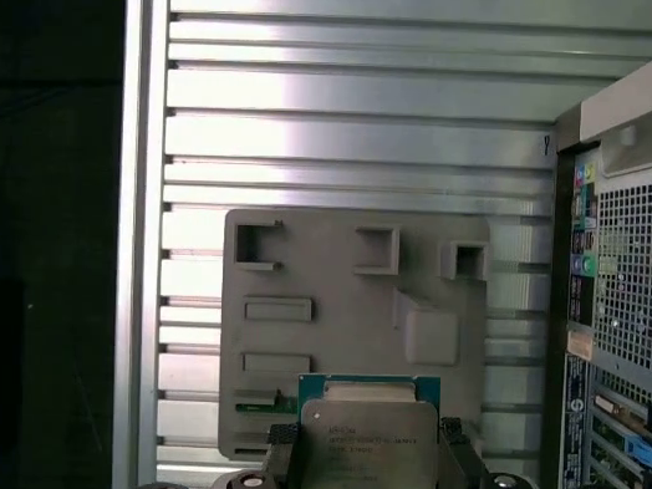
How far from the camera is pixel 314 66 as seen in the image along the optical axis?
41.6cm

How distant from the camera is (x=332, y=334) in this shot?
40.9 centimetres

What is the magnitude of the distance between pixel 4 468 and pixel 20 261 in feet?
1.78

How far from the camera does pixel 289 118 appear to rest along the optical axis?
417 mm

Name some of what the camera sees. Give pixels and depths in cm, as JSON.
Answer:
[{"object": "cpu", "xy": [366, 446], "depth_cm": 15.0}, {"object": "grey plastic tray", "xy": [353, 259], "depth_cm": 40.8}]

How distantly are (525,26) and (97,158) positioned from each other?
3.760 feet

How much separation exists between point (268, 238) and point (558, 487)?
313mm

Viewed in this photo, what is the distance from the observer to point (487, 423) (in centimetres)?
41.2

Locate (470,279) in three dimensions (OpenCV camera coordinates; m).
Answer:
(0.120, 0.029, 0.406)

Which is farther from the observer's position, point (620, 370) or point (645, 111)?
point (620, 370)

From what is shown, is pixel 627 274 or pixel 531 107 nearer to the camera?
pixel 627 274

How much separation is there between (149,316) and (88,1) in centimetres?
116.3

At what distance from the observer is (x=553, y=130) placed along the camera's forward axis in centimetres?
40.9

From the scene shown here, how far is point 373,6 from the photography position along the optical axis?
0.41 meters

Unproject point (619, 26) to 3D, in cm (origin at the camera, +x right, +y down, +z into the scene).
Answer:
(24.6, -18.3, 40.7)

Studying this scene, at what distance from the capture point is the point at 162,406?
42.0cm

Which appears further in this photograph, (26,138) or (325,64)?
(26,138)

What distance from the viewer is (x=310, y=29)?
16.37 inches
